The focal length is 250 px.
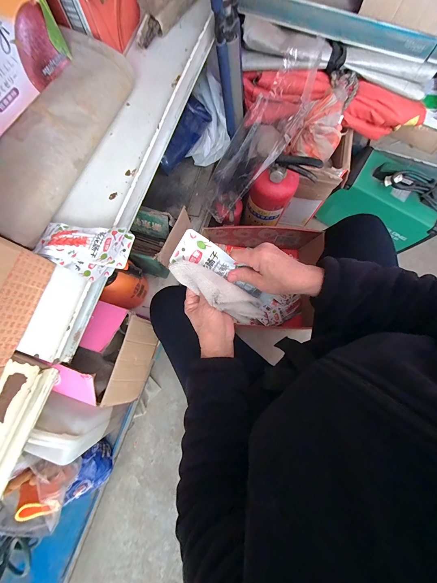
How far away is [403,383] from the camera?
0.182 m

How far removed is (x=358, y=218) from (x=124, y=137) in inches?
21.62

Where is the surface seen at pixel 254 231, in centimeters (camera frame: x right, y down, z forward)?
(11.7, -19.7, 81.4)

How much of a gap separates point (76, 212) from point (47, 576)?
960 mm

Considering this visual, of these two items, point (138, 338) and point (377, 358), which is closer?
point (377, 358)

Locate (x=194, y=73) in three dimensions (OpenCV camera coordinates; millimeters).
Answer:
(-52, -475, 539)

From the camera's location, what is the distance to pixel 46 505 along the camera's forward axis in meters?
0.503

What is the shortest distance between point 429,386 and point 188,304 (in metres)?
0.290

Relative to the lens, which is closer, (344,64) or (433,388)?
(433,388)

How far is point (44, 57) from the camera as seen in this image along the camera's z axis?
40.4 cm

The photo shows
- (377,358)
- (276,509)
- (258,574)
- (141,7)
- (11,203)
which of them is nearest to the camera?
(258,574)

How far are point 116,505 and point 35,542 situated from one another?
23.4cm

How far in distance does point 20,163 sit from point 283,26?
0.765 metres

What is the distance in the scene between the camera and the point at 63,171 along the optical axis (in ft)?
1.391

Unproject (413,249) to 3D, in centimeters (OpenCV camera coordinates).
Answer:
(79.1, -16.9, 100.2)

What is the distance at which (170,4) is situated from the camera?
1.685 ft

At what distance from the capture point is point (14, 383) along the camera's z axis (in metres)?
0.396

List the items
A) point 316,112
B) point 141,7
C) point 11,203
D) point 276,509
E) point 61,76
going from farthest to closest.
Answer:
point 316,112 > point 141,7 > point 61,76 > point 11,203 > point 276,509

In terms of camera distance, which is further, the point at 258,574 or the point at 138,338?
the point at 138,338

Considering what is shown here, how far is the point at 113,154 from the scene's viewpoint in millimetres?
485

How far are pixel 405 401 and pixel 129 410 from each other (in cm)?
75.7

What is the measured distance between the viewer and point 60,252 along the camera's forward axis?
41.7cm

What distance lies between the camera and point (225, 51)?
0.578 m
